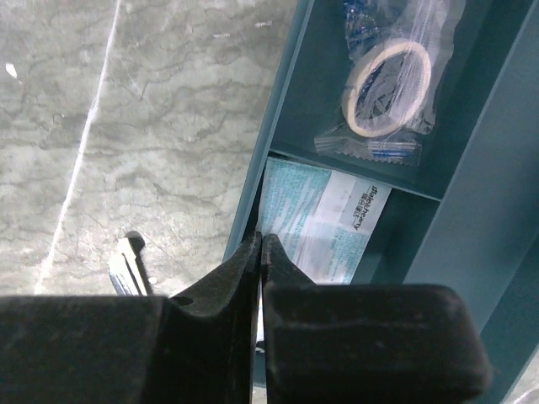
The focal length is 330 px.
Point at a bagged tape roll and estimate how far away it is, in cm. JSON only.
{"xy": [397, 46], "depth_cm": 11.6}
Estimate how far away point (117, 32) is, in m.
0.13
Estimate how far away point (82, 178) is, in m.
0.15
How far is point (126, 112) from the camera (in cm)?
14.0
